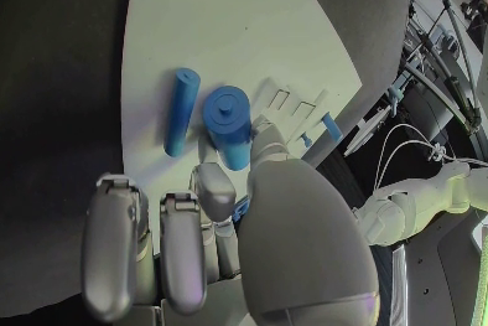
> How long is the blue rod at pixel (180,110) physically (cm)?
5.0
> camera to the blue rod at pixel (180,110) distance pls
Answer in cm.
8.8
